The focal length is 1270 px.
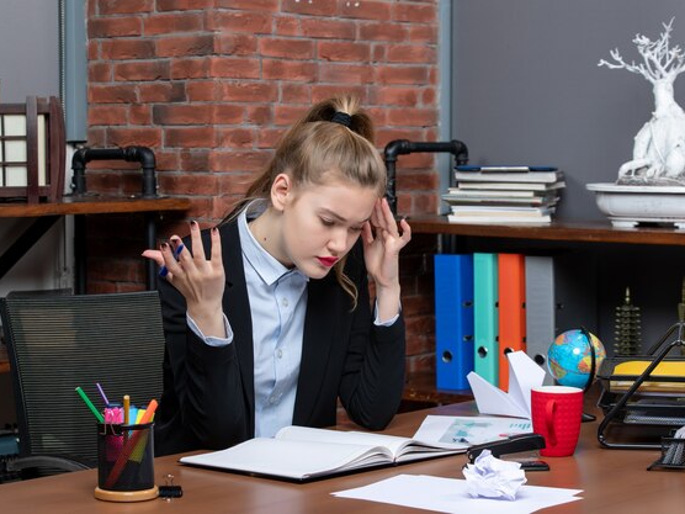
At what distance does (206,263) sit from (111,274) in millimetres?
1709

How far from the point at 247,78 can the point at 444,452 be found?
1.65 metres

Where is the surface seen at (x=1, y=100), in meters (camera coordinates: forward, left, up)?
(3.57, 0.96, 0.44)

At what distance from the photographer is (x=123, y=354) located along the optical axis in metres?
2.63

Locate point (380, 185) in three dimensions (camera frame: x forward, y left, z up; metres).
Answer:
(2.40, -0.07, 0.14)

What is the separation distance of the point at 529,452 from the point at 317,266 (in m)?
0.53

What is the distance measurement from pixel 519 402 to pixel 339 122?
654 mm

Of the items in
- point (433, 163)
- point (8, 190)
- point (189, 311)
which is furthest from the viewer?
point (433, 163)

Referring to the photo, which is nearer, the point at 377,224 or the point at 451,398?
the point at 377,224

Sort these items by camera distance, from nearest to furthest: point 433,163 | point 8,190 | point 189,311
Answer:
point 189,311 → point 8,190 → point 433,163

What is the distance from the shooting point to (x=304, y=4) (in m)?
3.60

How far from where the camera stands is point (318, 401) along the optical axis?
8.26 feet

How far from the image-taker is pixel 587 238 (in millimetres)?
3234

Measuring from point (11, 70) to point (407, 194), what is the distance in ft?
4.04

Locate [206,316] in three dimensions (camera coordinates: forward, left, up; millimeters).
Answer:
(2186, 234, -102)

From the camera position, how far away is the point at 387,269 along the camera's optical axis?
2492 mm

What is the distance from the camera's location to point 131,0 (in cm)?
363

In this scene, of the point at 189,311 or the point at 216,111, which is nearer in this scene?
the point at 189,311

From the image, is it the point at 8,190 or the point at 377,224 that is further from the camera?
the point at 8,190

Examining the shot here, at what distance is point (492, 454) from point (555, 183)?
1.78 meters

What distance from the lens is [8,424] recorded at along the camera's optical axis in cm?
366

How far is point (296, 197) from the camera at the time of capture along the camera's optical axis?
2.39 metres

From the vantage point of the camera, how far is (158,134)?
3.59 m
